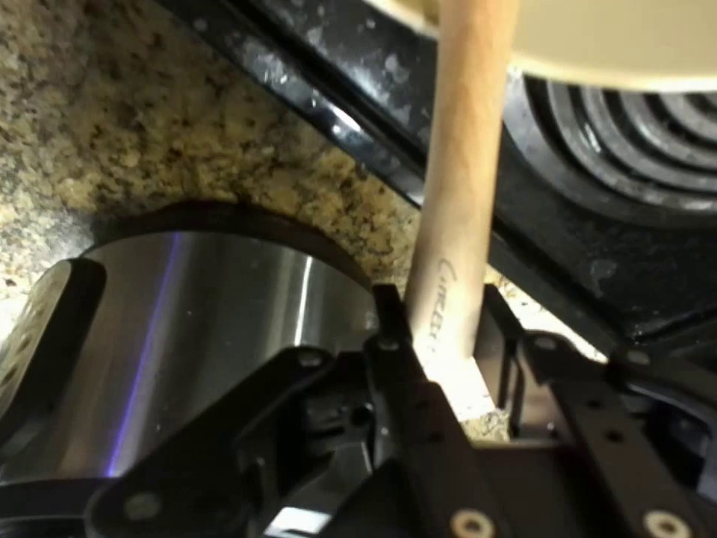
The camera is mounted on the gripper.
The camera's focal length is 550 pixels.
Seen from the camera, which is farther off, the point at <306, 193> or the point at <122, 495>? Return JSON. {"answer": "point at <306, 193>"}
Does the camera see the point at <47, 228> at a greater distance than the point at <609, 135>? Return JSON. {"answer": true}
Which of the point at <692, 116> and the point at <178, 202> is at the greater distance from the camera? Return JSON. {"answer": "point at <178, 202>"}
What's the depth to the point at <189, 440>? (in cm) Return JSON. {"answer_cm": 9.3}
